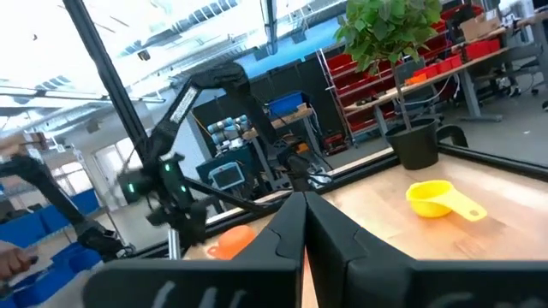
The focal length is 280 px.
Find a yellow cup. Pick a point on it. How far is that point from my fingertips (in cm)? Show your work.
Where the fingertips would meet: at (302, 203), depth ≈ 10.9 cm
Yellow cup: at (434, 198), depth ≈ 42.5 cm
Ahead = object depth − fingertip depth = 42.5 − 10.9 = 31.6 cm
Right of the fingertips ≈ 23.4 cm
Down from the fingertips ≈ 4.6 cm
Straight-line distance = √(ahead² + right² + down²) = √(31.6² + 23.4² + 4.6²) = 39.6 cm
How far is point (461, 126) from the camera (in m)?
3.23
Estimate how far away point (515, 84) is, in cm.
340.7
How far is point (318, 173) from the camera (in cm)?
77.8
